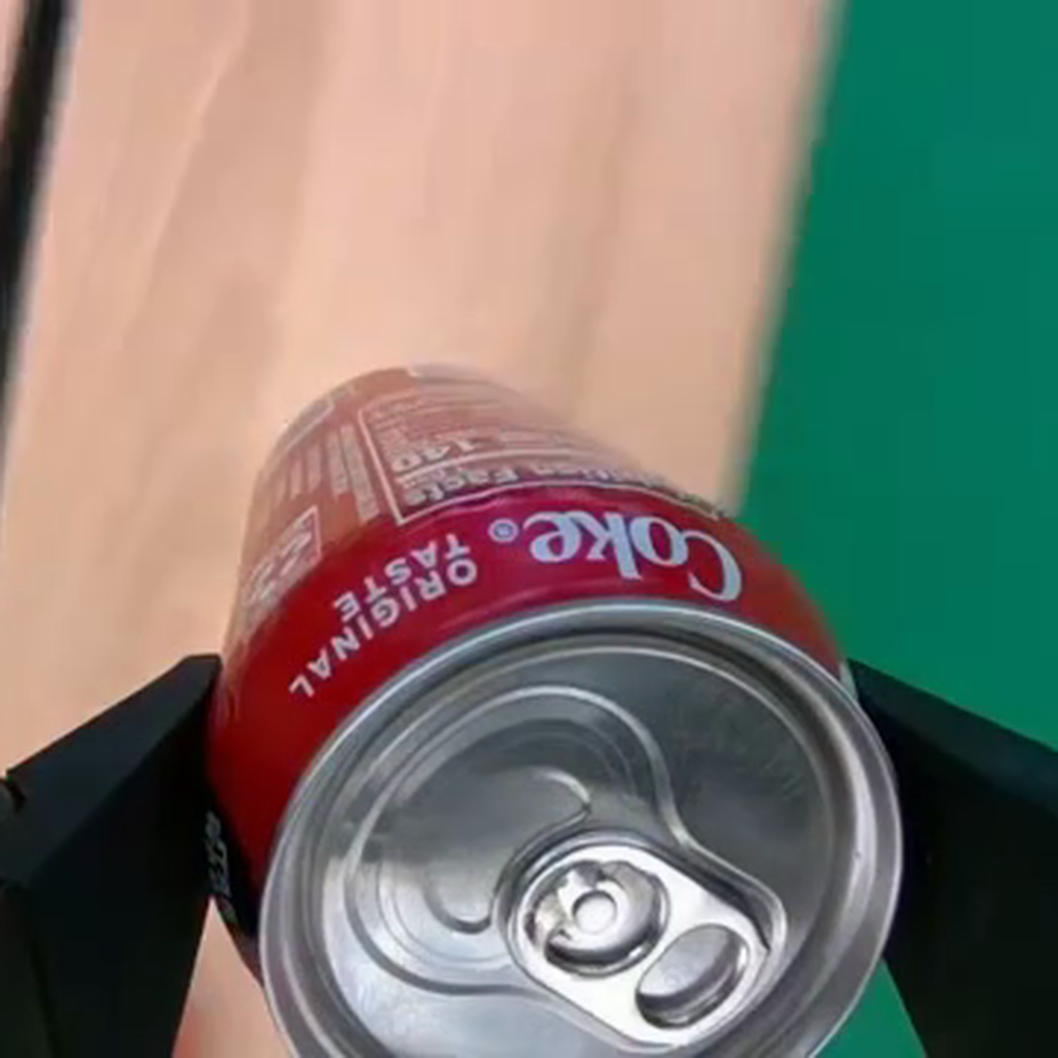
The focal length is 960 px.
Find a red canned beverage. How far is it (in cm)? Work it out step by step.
Position in the image: (556, 818)
Endpoints: (216, 714), (859, 714)
Apparent size = 859 − 216 = 643 px
Actual size ≈ 5.4 cm
Depth = focal length × actual size ÷ apparent size = 960 × 5.4 ÷ 643 = 8.1 cm
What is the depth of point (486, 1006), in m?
0.078
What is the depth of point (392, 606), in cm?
7.4
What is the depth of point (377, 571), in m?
0.078
